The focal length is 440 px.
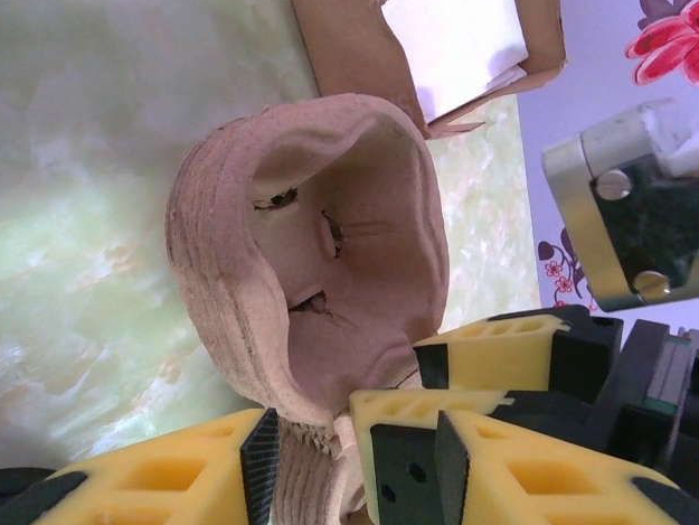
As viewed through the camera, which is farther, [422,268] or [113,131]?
[422,268]

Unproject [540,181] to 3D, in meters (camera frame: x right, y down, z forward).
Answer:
(0.209, -0.088, 0.478)

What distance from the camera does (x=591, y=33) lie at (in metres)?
0.399

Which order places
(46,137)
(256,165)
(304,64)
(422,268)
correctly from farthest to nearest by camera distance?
(304,64) → (422,268) → (46,137) → (256,165)

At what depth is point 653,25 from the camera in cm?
37.0

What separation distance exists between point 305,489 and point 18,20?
0.585ft

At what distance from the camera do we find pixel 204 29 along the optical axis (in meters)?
0.180

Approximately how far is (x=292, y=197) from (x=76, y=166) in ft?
0.252

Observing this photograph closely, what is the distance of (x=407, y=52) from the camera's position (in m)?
0.236

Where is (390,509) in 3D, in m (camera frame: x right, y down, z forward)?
(0.012, 0.071, 0.124)

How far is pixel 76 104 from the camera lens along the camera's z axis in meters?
0.148

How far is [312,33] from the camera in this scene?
0.209 metres

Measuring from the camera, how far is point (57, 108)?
0.144 m

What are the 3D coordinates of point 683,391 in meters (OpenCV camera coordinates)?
(0.081, 0.031, 0.105)

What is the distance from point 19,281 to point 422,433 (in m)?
0.132

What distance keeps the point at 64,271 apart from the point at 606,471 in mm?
161

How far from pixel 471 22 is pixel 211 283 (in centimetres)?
25.8

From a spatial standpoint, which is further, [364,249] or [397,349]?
[364,249]

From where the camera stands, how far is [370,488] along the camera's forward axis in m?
0.127

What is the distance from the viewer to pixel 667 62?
0.373 meters

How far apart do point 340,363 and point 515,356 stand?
0.061m

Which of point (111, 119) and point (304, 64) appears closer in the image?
point (111, 119)

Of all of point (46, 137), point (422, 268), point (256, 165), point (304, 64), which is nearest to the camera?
point (256, 165)
